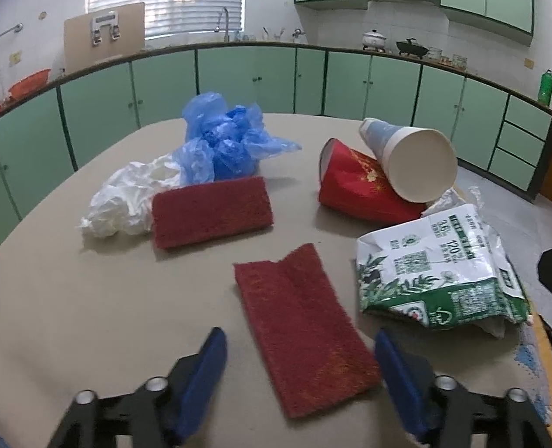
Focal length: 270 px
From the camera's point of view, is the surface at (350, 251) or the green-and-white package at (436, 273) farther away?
the surface at (350, 251)

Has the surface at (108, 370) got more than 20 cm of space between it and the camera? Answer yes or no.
no

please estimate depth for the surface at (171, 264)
16.2 cm

